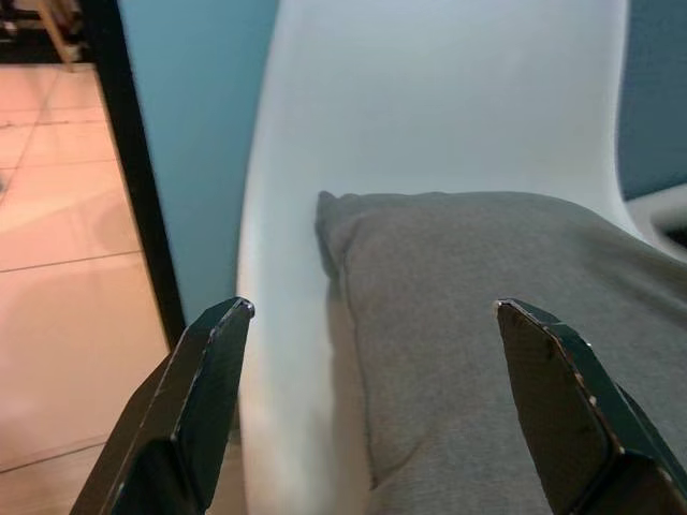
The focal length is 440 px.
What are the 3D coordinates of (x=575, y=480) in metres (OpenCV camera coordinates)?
(0.040, 0.039, 0.076)

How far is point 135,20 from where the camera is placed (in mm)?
389

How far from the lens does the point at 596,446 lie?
7.0cm

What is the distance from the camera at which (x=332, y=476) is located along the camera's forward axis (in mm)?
285

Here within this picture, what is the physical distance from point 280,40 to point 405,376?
0.971 ft

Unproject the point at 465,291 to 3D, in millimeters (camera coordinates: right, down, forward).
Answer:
(79, 24, 293)

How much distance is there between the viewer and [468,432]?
0.723 ft

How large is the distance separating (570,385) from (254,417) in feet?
0.83

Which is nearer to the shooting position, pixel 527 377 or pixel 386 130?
pixel 527 377

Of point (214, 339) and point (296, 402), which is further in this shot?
point (296, 402)

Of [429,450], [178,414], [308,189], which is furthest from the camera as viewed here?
[308,189]

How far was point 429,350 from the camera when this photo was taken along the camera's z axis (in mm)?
264

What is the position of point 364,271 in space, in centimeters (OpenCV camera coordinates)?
(1.3, 1.2, 33.3)

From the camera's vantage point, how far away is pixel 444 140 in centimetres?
45.0

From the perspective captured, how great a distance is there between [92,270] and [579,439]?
3.529 feet

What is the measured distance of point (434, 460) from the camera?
0.21m

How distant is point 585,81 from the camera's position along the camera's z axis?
17.34 inches

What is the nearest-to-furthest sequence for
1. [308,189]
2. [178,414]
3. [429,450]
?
[178,414] < [429,450] < [308,189]

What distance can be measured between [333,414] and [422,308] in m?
0.11

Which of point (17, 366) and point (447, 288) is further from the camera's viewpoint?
point (17, 366)

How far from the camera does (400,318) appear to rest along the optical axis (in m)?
0.29

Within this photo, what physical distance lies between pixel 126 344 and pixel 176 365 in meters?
0.86

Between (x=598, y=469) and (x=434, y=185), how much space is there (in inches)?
16.32
